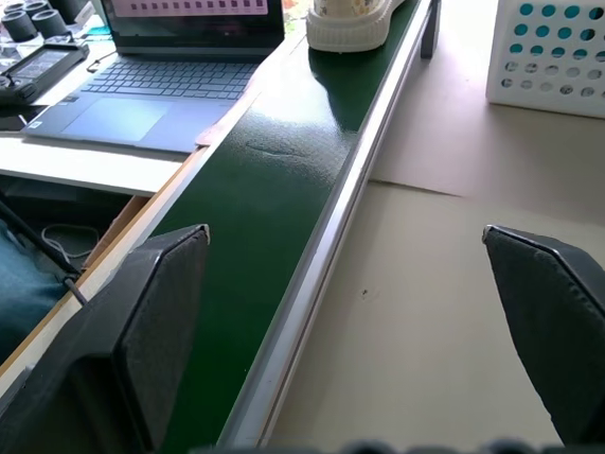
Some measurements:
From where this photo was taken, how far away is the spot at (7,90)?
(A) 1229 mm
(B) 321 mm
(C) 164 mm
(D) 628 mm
D

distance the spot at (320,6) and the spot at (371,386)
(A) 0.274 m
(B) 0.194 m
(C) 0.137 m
A

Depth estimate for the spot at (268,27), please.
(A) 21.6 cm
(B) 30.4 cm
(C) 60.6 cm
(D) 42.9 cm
C

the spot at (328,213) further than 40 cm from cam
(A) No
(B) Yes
A

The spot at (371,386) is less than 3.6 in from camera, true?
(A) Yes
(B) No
B

